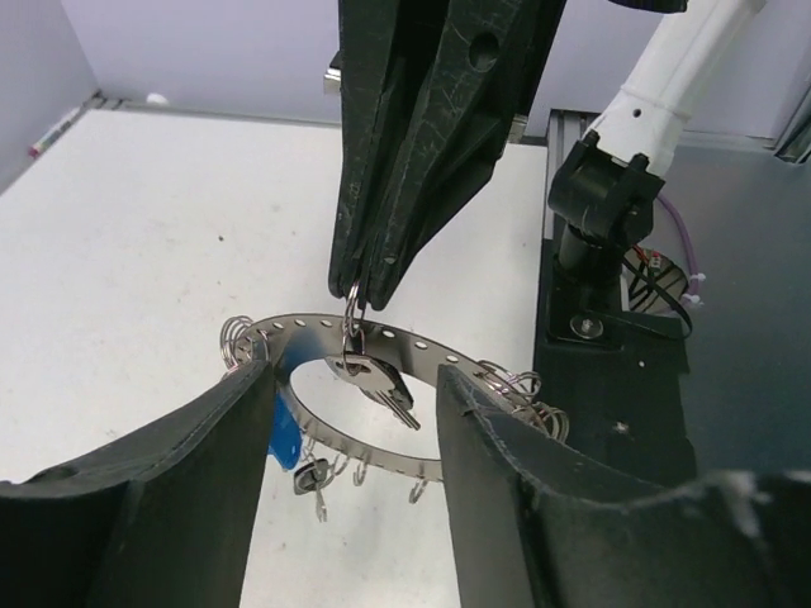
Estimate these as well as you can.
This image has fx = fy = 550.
Q1. How far apart are the jaw tips and the metal key located at (x=361, y=370) in mm? A rough figure will do.
A1. approx. 40 millimetres

